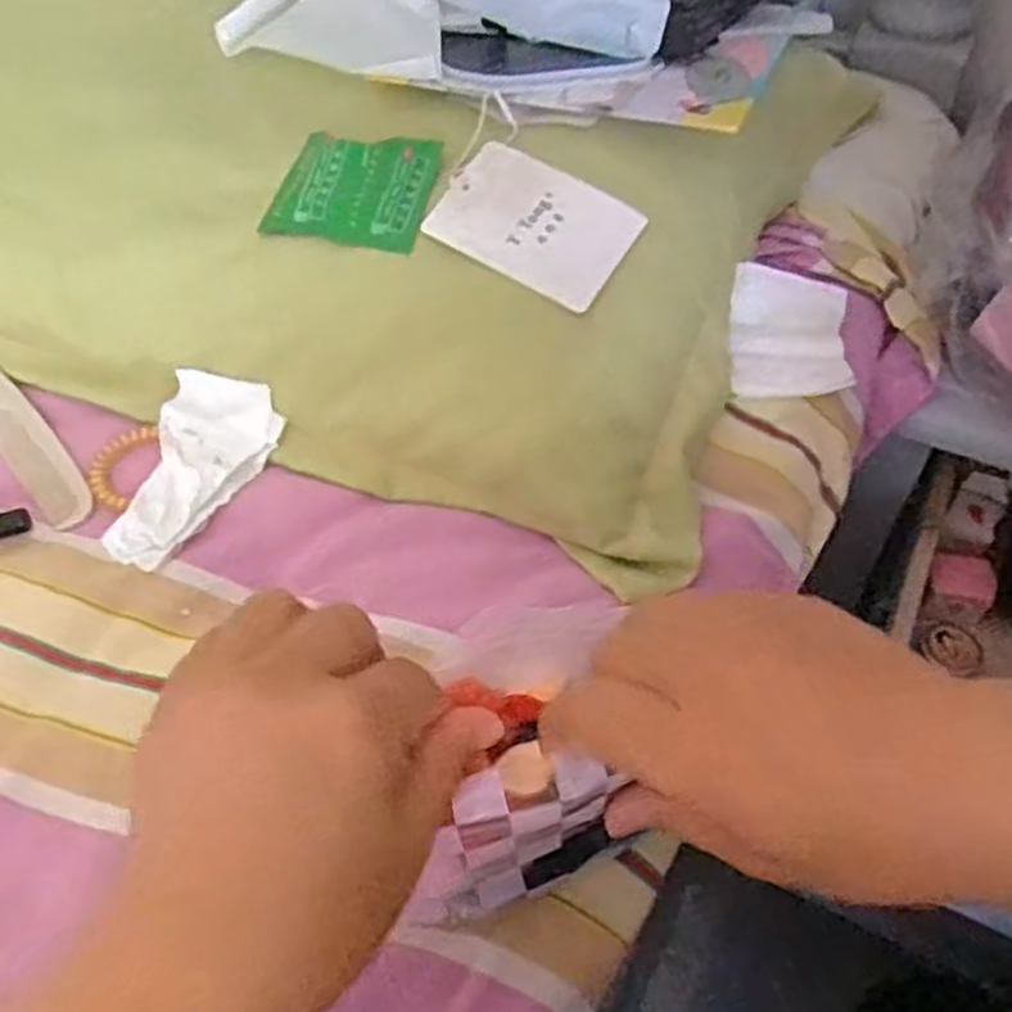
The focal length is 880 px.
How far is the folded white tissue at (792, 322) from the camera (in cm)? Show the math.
Edges: (756, 262), (756, 399)
Physical size ~ 7.7 cm
Size in the image = 399 - 262 = 137 px
Distance = focal length * physical size / size in the image = 880 * 7.7 / 137 = 49.5 cm
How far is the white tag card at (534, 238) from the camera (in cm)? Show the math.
Edges: (451, 178), (618, 267)
Physical size ~ 9.2 cm
Size in the image = sqrt((618 - 451)**2 + (267 - 178)**2) = 189 px
Distance = focal length * physical size / size in the image = 880 * 9.2 / 189 = 42.8 cm
